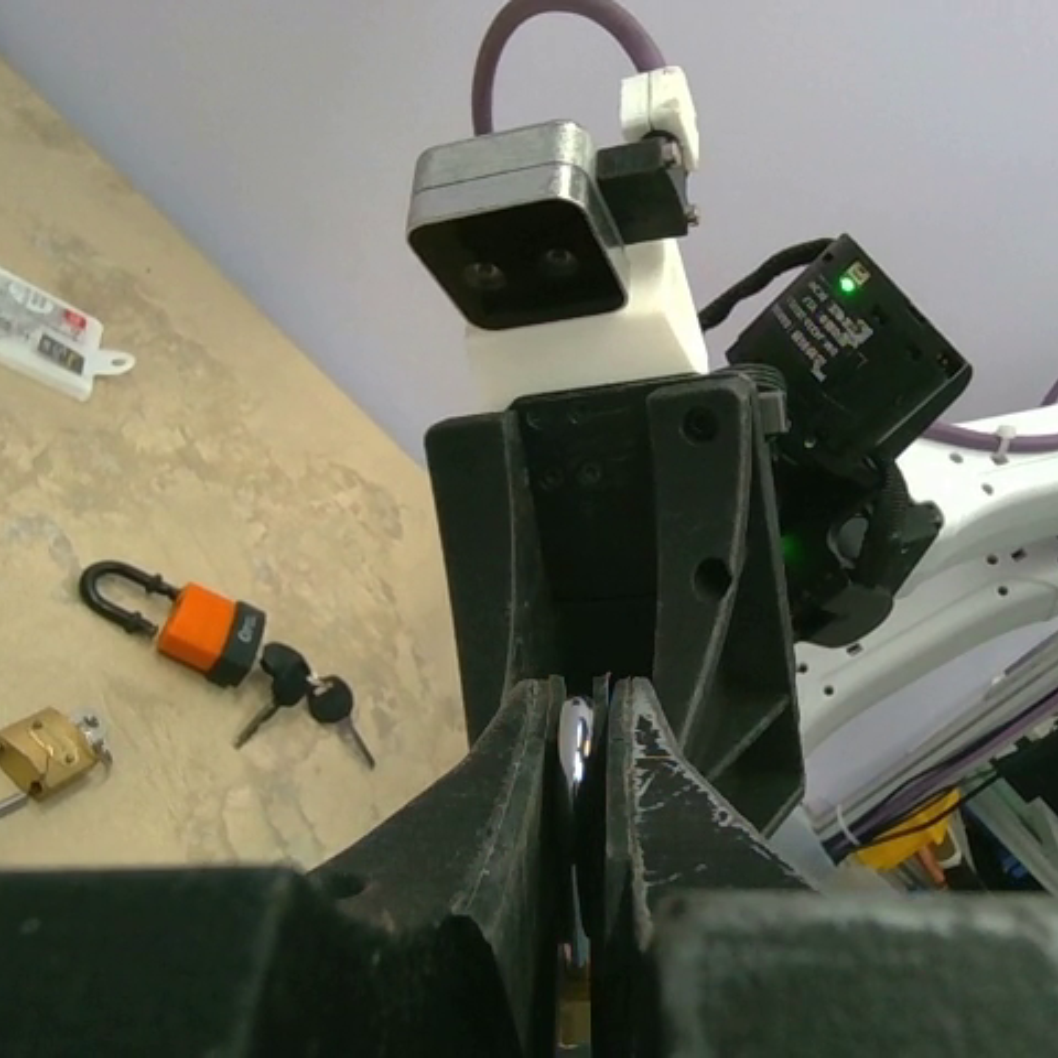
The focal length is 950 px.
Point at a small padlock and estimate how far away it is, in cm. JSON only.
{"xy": [208, 638], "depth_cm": 44.9}
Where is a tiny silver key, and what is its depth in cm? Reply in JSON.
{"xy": [331, 699], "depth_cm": 49.4}
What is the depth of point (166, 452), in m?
0.55
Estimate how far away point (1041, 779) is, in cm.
144.2
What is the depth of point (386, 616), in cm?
60.5
